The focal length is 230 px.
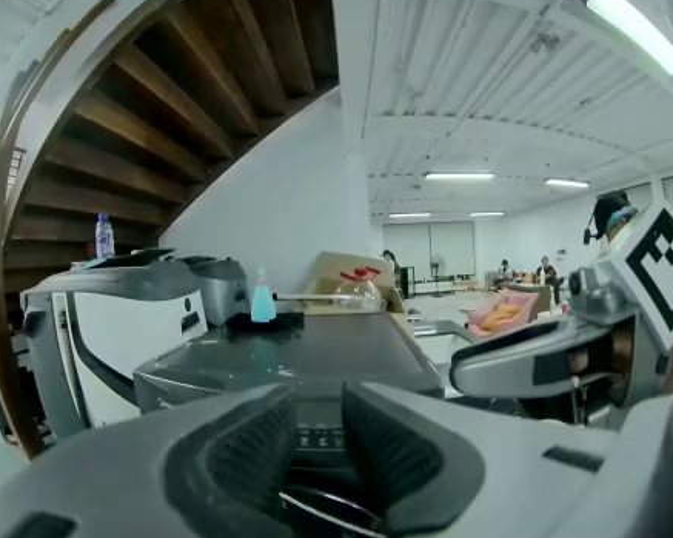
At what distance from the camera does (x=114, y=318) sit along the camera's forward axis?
493mm

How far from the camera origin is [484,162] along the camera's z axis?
3.513 m

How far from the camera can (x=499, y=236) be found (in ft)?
16.731

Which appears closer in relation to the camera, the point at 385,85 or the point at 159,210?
the point at 159,210

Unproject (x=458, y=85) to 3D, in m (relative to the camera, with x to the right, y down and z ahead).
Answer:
(1.177, -1.724, 1.742)

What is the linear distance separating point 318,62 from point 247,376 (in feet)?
6.793

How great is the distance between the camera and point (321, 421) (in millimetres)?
311

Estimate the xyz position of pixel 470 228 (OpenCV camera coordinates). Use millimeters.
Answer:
(3458, -1027, 5560)

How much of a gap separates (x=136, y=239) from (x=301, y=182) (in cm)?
145.2

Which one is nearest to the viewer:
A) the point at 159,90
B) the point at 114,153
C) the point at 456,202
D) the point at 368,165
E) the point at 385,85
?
the point at 159,90

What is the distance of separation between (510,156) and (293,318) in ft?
14.335

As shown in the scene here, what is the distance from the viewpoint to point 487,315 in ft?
9.109

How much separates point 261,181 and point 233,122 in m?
0.487

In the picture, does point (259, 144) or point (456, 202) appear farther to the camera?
point (456, 202)

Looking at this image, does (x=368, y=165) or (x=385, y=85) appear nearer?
(x=385, y=85)

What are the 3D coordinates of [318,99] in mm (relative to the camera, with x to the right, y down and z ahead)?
(-132, -1399, 1663)

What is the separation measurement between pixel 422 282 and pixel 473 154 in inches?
131.12

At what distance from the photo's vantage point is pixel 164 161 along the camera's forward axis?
1225 millimetres

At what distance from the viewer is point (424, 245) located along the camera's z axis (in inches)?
226.33

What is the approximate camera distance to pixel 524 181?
4.102m

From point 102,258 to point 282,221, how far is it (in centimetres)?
126.3

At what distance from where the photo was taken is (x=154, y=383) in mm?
339

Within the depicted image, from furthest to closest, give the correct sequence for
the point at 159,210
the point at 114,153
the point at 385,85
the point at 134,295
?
the point at 385,85, the point at 159,210, the point at 114,153, the point at 134,295
